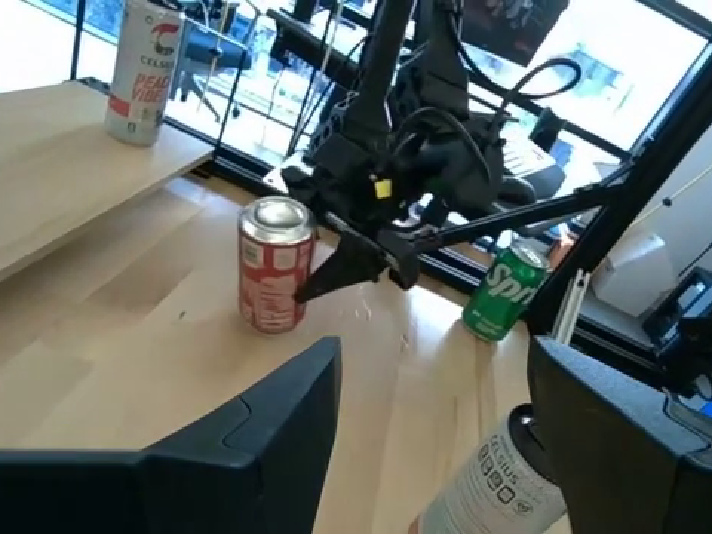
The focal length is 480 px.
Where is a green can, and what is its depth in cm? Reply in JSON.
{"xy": [518, 273], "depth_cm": 57.0}
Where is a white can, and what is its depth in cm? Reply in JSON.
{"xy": [500, 499], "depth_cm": 25.5}
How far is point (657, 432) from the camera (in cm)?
6.3
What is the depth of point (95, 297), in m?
0.409
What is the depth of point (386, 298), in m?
0.604
